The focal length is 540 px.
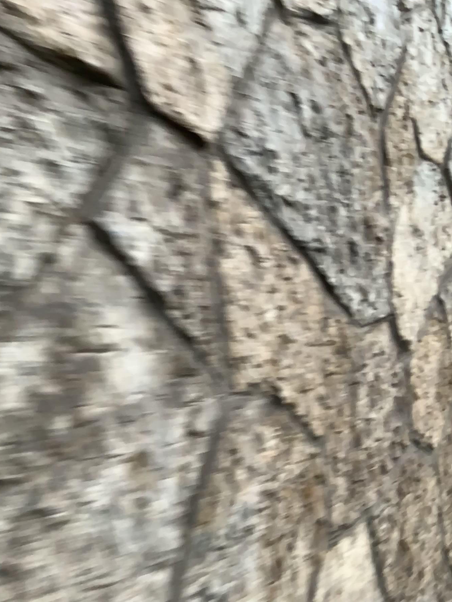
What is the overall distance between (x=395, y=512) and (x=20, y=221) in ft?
3.16

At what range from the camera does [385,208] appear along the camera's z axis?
1135 mm

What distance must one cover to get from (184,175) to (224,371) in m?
0.27

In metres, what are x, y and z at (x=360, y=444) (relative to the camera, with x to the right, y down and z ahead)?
(0.25, 0.27, 1.02)

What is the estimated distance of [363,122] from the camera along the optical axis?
1.08 metres

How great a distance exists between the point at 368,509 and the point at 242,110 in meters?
0.77

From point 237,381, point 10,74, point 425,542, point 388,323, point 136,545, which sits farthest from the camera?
point 425,542

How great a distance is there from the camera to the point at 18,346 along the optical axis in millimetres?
531

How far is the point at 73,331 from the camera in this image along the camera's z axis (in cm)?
58

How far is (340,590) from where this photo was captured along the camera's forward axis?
96 cm

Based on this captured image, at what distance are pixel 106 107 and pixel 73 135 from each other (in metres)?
0.06

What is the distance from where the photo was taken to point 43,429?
0.54 metres

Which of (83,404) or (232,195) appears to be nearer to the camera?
(83,404)

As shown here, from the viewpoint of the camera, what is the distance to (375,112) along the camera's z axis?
112cm

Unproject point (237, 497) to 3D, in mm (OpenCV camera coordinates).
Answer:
(16, 273, 750)

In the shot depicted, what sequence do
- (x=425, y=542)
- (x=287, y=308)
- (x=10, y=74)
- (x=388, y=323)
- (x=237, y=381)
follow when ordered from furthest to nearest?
(x=425, y=542) > (x=388, y=323) > (x=287, y=308) > (x=237, y=381) > (x=10, y=74)

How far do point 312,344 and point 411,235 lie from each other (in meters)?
0.49

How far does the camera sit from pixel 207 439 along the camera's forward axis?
0.71 m

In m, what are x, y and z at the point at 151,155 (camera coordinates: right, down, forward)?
(-0.09, -0.18, 0.67)

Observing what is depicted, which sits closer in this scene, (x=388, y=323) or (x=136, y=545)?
(x=136, y=545)

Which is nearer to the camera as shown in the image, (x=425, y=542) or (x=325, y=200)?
(x=325, y=200)

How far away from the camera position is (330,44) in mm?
1002

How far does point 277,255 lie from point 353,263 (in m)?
0.23
